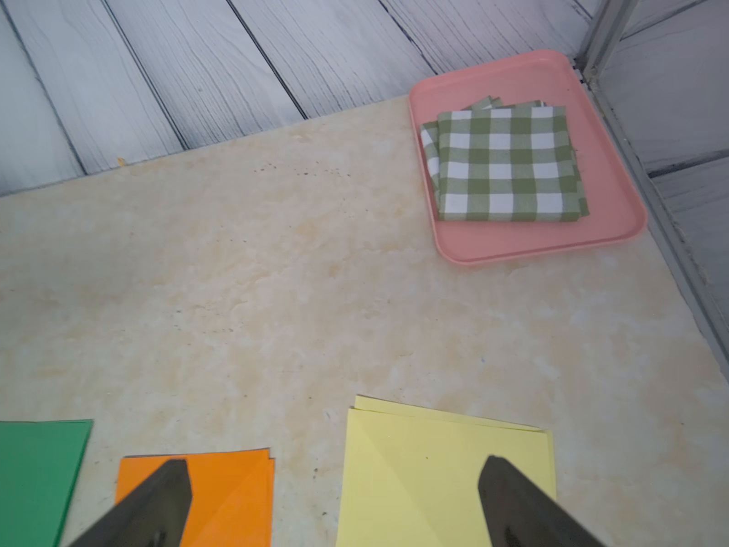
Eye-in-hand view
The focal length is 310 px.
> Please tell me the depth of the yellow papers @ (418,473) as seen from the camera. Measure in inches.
11.7
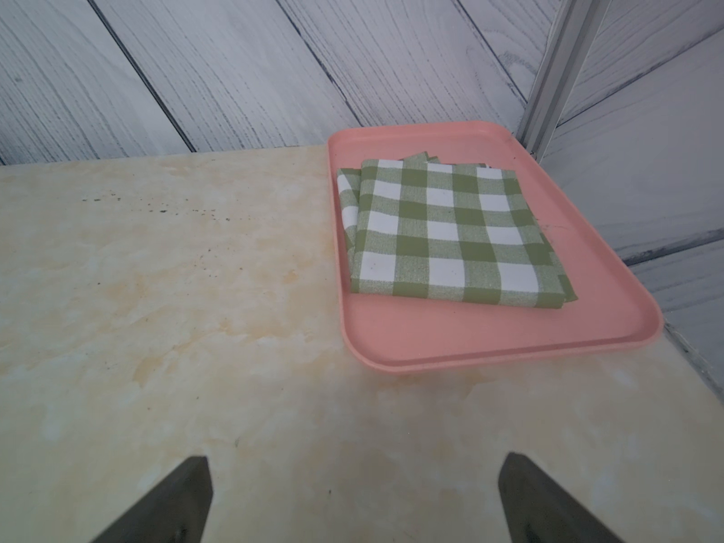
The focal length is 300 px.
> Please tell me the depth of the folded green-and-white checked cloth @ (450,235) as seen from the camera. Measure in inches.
9.6
